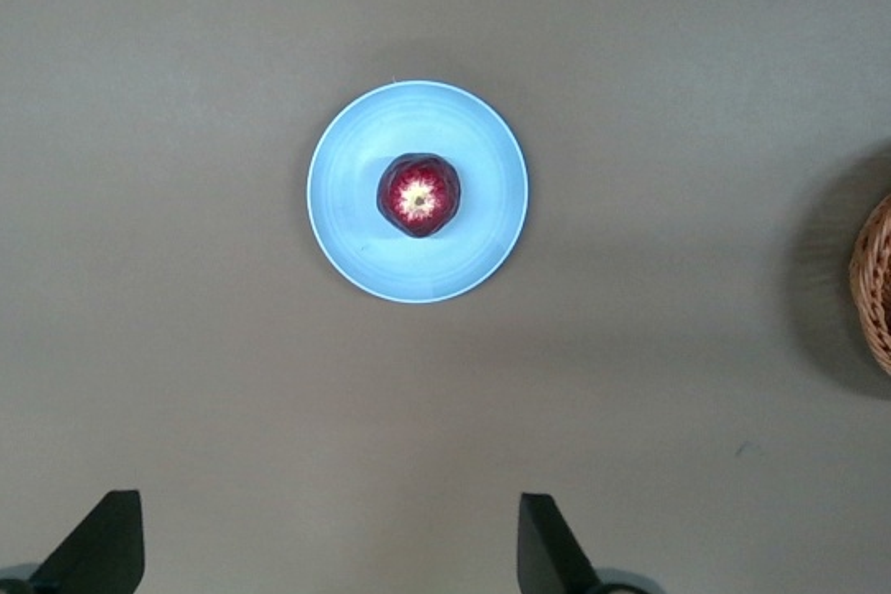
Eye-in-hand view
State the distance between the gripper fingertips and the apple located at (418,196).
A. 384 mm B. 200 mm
A
